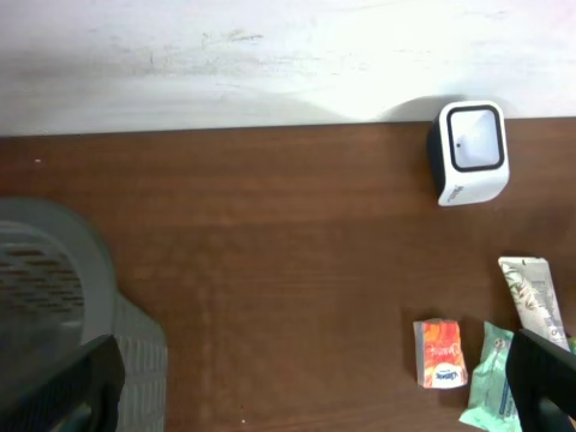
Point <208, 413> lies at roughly 18 in from the camera.
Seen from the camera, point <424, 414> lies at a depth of 18 in.
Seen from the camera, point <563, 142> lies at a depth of 23 in.
